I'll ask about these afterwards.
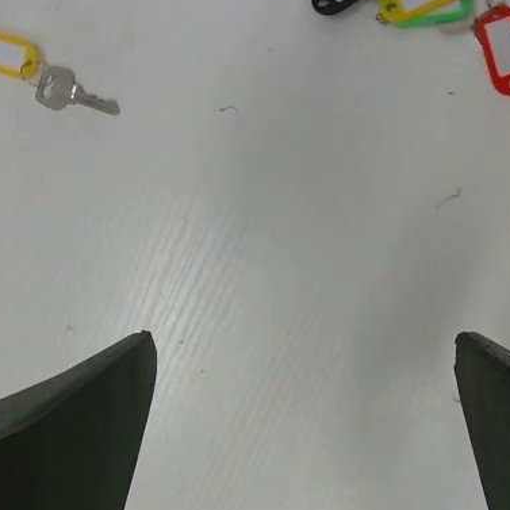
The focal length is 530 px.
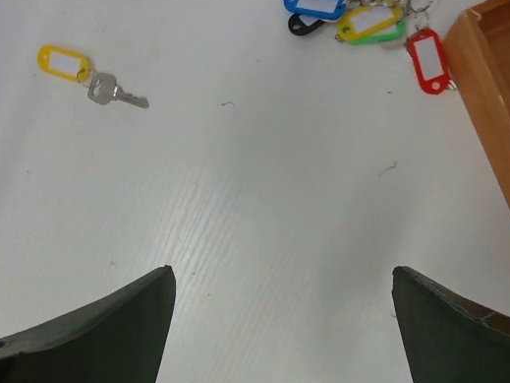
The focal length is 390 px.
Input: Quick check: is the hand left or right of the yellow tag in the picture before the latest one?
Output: right
